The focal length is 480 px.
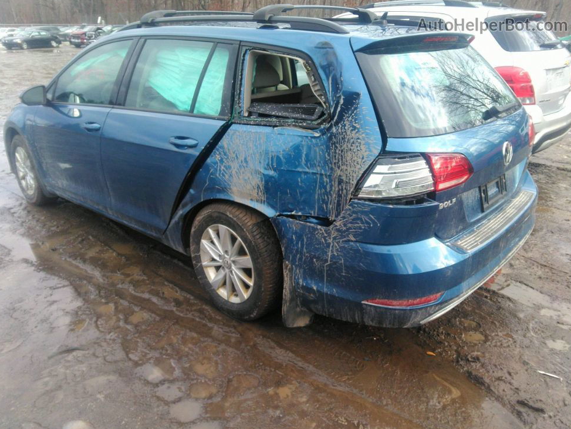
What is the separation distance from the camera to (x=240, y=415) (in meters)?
2.36

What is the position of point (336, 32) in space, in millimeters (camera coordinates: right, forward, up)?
(274, 2565, 978)

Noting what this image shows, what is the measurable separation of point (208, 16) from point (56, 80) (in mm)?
1740

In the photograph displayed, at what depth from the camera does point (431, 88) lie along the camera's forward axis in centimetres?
254

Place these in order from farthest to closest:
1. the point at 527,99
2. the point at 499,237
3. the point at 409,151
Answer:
the point at 527,99 → the point at 499,237 → the point at 409,151

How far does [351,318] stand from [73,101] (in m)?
3.06

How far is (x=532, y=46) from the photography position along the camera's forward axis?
527cm

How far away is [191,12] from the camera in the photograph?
4212 mm

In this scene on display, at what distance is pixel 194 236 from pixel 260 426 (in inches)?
52.8

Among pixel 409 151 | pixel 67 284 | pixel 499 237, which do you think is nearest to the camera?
pixel 409 151

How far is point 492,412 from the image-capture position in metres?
2.37

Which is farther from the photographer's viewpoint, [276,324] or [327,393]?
[276,324]

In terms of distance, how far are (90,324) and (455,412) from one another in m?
2.24

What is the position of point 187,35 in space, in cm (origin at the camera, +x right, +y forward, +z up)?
(-66, 323, 121)

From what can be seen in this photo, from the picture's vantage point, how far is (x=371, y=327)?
3067mm

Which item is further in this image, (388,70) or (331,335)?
(331,335)

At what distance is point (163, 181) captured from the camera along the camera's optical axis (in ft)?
10.6

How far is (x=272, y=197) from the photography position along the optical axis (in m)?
2.62

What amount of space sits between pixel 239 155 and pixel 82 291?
1.66 m

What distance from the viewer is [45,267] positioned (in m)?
3.80

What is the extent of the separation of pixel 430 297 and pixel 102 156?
2.66 metres

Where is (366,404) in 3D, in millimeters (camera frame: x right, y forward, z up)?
(415, 2433, -970)

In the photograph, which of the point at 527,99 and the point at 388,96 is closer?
the point at 388,96
